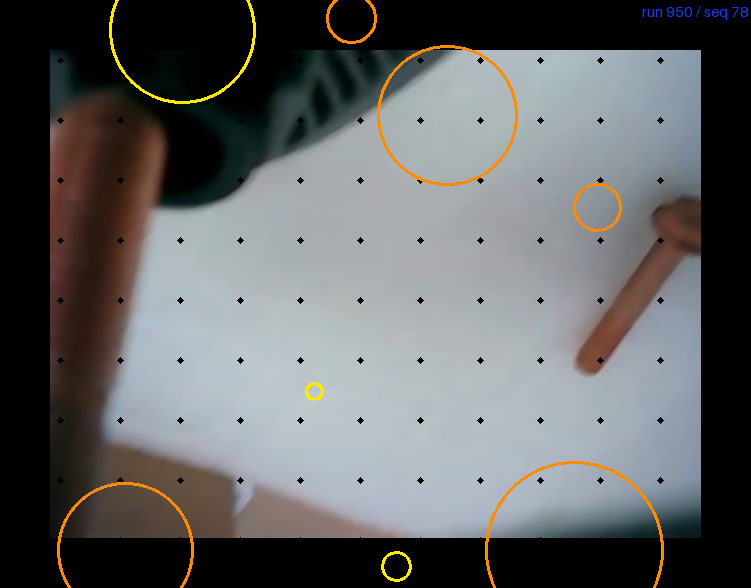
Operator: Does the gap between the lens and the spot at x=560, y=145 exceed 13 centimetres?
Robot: Yes.
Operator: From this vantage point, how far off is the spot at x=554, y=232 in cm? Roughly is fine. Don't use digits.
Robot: Thirteen centimetres.
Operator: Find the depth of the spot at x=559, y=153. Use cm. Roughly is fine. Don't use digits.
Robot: Seventeen centimetres.
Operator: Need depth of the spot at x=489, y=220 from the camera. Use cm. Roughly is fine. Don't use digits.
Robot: Eighteen centimetres.
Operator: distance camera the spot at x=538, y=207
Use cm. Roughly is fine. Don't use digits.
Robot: Eighteen centimetres.
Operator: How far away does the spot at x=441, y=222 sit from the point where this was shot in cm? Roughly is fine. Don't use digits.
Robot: Thirteen centimetres.
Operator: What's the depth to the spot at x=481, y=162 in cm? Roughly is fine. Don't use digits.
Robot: Seventeen centimetres.
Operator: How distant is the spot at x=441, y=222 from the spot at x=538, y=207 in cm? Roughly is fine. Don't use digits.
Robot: Seven centimetres.
